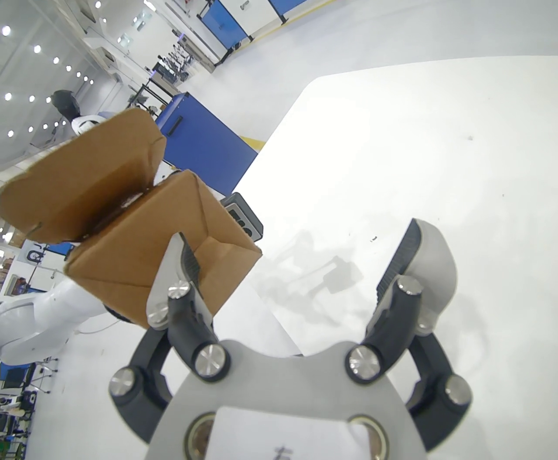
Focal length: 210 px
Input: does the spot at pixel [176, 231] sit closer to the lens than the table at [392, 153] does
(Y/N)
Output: Y
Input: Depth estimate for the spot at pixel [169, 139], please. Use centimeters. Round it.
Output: 118
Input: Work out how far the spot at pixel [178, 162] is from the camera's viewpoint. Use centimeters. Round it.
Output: 123
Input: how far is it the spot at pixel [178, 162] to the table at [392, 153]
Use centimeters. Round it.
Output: 121
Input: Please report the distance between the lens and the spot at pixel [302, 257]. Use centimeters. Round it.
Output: 39
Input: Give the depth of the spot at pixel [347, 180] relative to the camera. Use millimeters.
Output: 408
